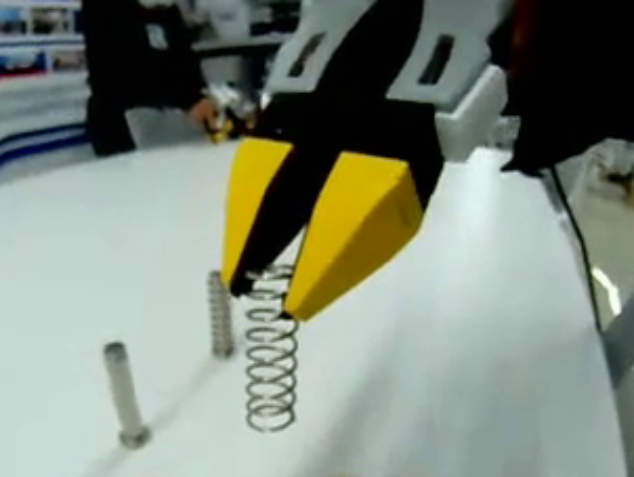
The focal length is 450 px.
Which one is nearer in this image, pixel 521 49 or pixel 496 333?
pixel 521 49

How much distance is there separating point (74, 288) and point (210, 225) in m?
0.218

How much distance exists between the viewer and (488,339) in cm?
31.3

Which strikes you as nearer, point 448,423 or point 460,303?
point 448,423

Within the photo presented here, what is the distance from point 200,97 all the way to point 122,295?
1267mm

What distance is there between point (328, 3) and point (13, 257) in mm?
470

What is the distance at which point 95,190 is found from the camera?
78.4 centimetres

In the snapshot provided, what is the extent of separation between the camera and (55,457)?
7.01 inches

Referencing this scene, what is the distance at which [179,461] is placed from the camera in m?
0.191

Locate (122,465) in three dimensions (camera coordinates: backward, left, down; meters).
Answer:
(-0.182, 0.092, 0.111)

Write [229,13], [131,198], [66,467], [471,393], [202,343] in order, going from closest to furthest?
[66,467], [471,393], [202,343], [131,198], [229,13]

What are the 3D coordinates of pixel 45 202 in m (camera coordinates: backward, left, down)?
(-0.698, 0.487, -0.074)

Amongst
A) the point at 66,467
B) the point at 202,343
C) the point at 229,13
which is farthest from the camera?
the point at 229,13

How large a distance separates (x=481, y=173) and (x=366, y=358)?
0.849 m

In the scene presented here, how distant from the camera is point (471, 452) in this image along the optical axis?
0.668 feet

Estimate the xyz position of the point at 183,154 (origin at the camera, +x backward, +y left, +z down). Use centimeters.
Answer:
(-119.7, 36.8, -24.1)

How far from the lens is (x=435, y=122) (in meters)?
0.121

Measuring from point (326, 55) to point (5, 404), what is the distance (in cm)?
25.9

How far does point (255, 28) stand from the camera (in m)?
2.517

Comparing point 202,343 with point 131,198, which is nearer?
point 202,343

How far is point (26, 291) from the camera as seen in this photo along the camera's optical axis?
358 millimetres

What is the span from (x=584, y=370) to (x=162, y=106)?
1467 millimetres

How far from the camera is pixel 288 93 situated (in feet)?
0.477
